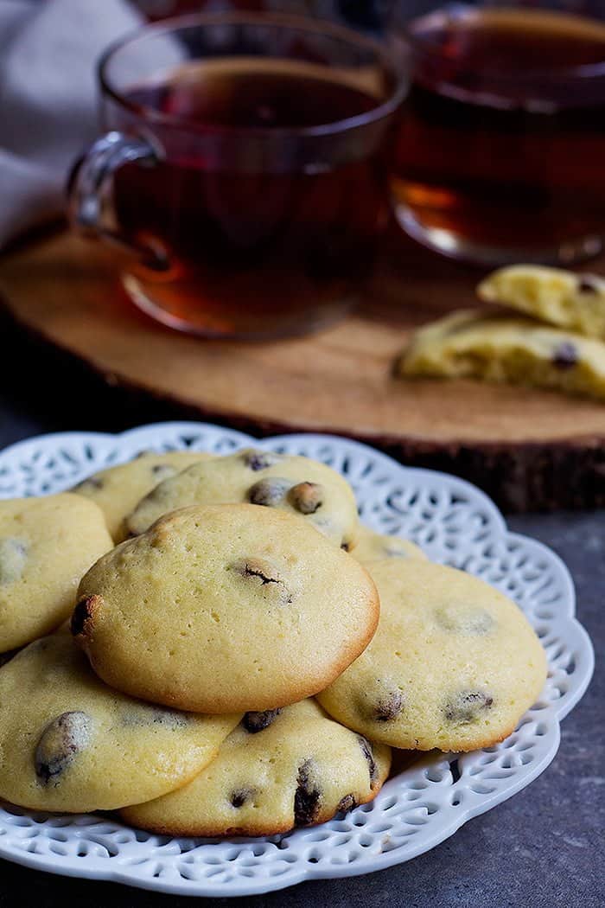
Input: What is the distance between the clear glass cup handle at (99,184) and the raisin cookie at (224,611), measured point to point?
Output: 186 millimetres
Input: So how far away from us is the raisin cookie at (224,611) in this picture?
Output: 357 millimetres
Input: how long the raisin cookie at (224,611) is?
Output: 62 millimetres
